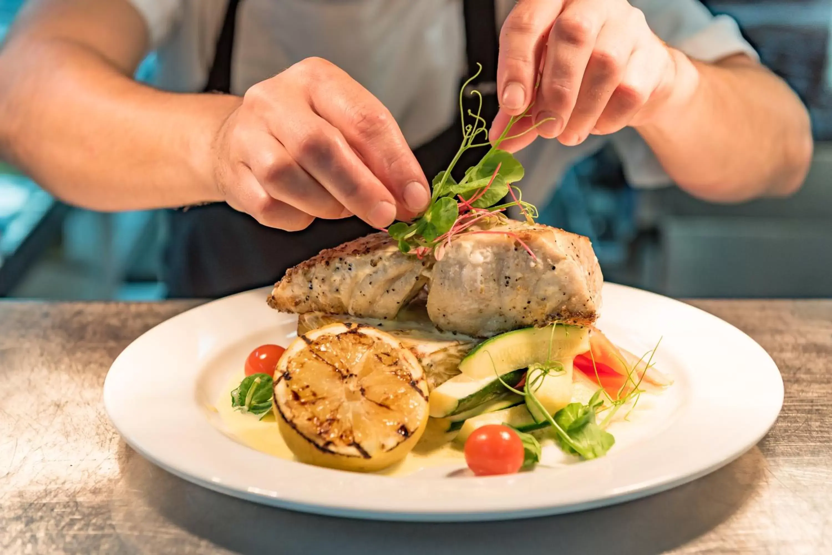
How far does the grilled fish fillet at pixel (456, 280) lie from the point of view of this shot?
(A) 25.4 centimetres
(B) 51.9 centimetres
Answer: (B)
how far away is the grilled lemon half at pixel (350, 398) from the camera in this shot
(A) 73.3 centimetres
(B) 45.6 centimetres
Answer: (B)
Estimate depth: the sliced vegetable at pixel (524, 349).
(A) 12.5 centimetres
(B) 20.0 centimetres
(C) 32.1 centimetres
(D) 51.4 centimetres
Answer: (D)
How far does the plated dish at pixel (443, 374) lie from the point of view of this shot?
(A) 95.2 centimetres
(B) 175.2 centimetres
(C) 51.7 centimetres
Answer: (C)
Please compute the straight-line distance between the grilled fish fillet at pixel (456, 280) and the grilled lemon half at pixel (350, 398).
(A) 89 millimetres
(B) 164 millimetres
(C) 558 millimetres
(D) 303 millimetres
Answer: (A)
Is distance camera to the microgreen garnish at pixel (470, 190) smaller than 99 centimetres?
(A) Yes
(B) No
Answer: (A)
